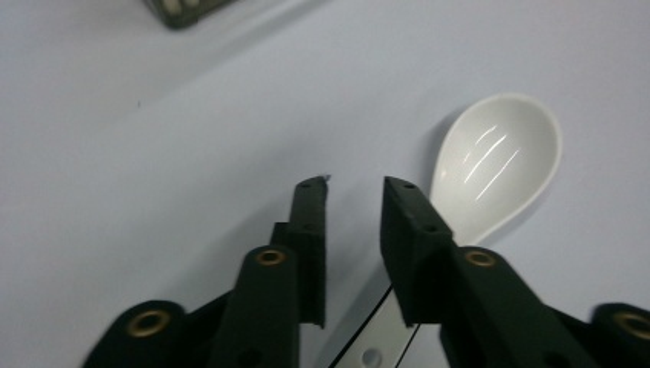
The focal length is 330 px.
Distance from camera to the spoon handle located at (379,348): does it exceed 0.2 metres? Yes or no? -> No
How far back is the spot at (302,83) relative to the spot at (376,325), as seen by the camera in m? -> 0.042 metres
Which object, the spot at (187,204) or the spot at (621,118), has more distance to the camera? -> The spot at (621,118)
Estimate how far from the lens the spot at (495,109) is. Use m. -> 0.146 metres
